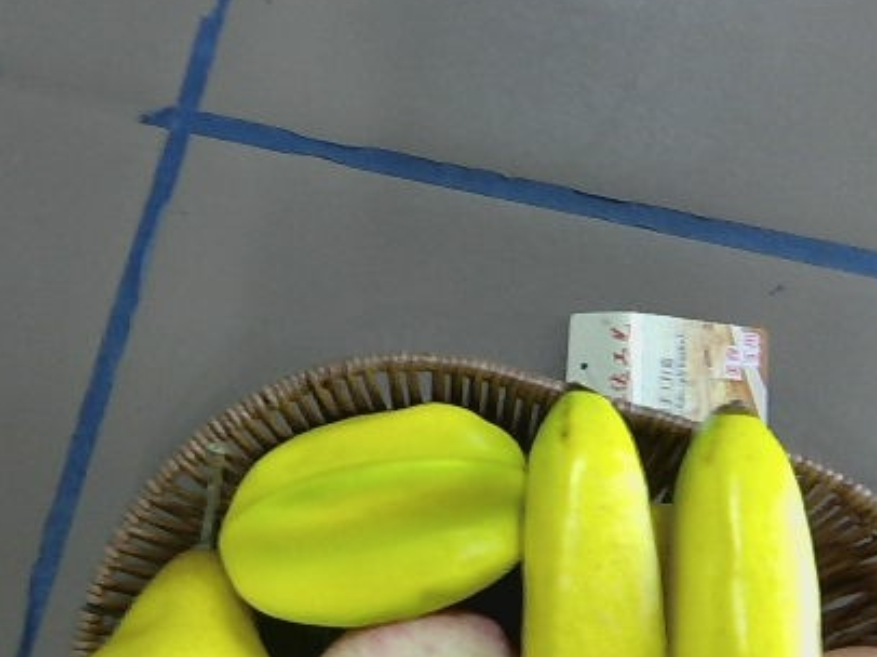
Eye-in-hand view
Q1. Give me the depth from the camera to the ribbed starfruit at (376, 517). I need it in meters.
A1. 0.303 meters

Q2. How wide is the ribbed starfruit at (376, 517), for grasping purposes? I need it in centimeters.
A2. 6.4 centimeters

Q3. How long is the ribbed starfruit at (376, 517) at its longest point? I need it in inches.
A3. 3.9 inches

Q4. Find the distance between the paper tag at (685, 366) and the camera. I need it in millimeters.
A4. 367 millimeters

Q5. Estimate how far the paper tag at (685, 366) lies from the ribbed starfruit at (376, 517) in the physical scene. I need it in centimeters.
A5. 13.7 centimeters

